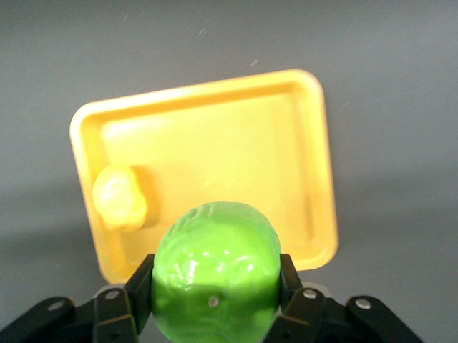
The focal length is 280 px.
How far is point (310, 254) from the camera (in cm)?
37.8
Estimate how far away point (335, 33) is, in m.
0.358
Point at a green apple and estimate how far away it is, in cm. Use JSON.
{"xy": [215, 271], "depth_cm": 11.3}
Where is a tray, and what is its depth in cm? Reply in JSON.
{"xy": [237, 150], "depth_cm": 38.2}
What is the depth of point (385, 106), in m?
0.368
